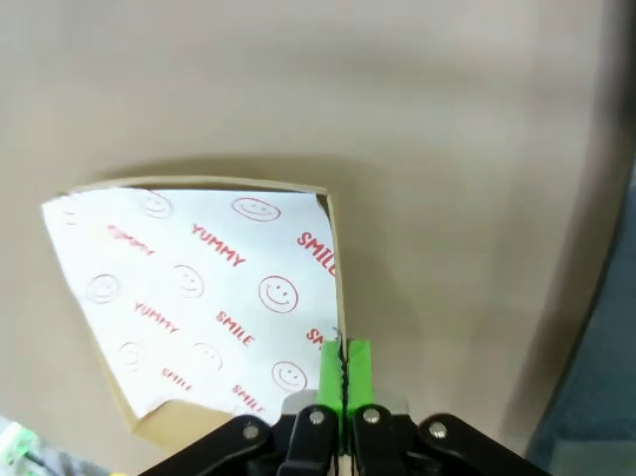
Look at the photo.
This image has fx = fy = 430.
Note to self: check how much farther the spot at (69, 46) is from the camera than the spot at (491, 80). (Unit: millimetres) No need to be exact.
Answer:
Approximately 23 millimetres.
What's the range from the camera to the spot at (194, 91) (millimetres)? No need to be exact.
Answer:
Approximately 171 millimetres.
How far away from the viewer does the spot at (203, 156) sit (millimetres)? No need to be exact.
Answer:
Approximately 179 millimetres.
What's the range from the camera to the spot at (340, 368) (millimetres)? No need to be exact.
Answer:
Approximately 125 millimetres.
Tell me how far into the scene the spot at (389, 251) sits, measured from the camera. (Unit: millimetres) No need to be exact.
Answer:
Approximately 179 millimetres.
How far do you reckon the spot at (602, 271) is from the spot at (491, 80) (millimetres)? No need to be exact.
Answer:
Approximately 100 millimetres.
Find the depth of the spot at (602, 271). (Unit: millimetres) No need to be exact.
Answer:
Approximately 165 millimetres.
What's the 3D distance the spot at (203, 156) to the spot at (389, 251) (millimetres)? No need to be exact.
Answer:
Approximately 90 millimetres.
